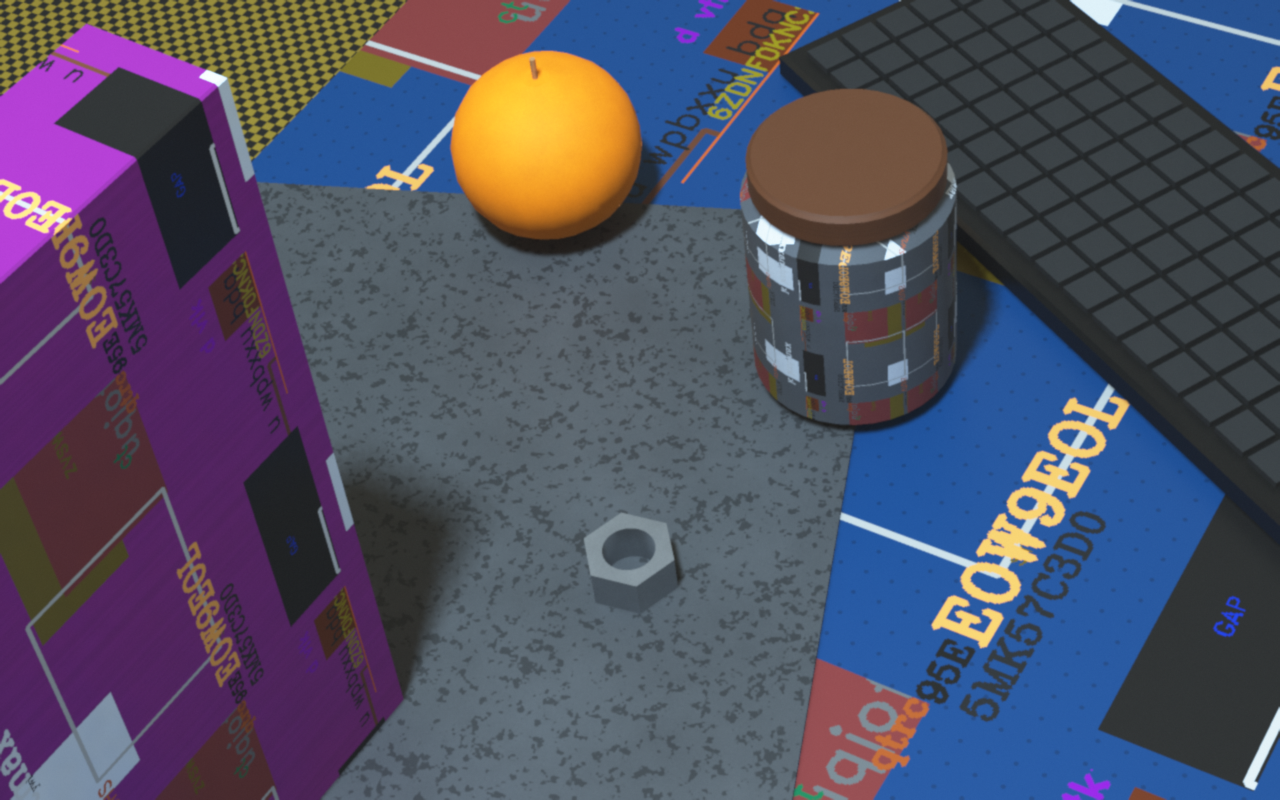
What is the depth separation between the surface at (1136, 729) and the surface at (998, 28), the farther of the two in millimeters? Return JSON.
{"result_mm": 245}
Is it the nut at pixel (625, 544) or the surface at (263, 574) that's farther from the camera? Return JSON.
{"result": "nut at pixel (625, 544)"}
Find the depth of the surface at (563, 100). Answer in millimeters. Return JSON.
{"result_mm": 1016}
